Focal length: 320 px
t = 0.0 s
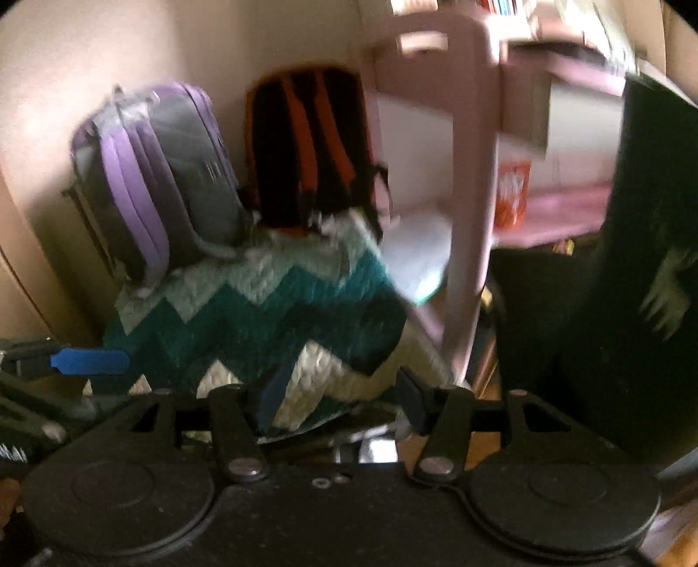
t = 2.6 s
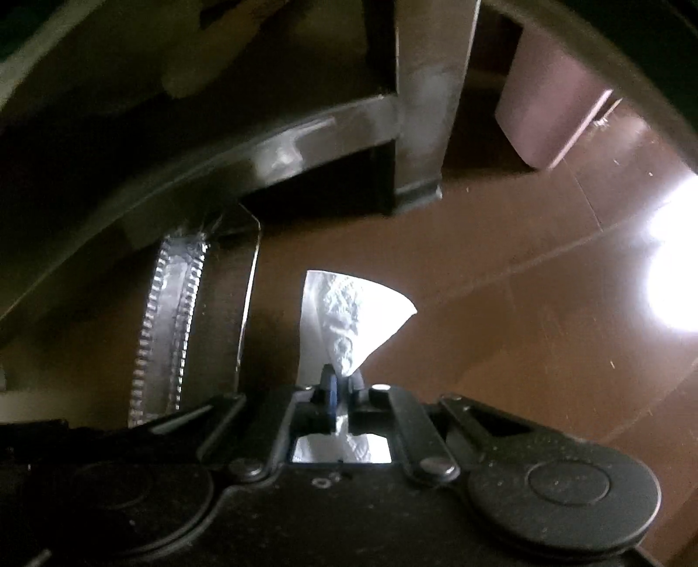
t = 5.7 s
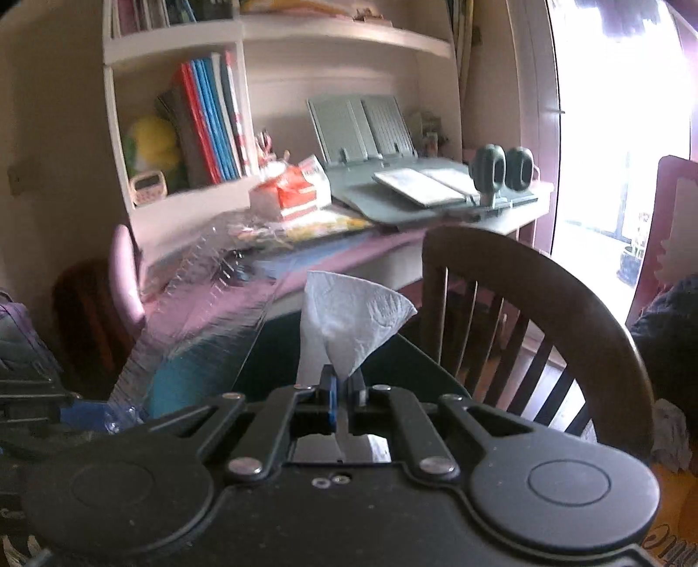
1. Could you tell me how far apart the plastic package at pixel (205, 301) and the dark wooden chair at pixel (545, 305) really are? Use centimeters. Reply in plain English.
About 39.5 cm.
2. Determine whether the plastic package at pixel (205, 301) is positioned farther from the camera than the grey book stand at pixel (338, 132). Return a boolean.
False
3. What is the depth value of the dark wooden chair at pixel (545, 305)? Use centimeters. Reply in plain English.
Roughly 30.8 cm.
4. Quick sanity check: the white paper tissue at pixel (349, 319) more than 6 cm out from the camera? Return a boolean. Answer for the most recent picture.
True
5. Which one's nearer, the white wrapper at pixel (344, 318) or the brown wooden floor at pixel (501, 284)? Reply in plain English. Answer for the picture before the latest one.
The white wrapper, I think.
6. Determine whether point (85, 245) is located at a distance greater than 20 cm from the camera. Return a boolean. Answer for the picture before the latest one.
False
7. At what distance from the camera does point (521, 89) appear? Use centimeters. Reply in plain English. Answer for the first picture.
I'd say 22.7 cm.
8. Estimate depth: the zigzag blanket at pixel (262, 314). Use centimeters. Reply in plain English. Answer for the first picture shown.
Roughly 52.7 cm.
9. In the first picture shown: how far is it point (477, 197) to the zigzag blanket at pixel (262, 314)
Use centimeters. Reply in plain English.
Close to 37.4 cm.
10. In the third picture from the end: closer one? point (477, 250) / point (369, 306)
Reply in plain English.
Going with point (477, 250).
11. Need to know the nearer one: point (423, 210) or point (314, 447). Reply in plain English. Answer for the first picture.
It looks like point (314, 447) is nearer.
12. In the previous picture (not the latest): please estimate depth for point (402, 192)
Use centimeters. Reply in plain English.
Estimated at 18.9 cm.
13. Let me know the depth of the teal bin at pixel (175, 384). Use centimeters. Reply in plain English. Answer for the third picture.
The depth is 26.0 cm.
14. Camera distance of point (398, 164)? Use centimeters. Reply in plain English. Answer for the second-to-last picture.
Close to 16.3 cm.
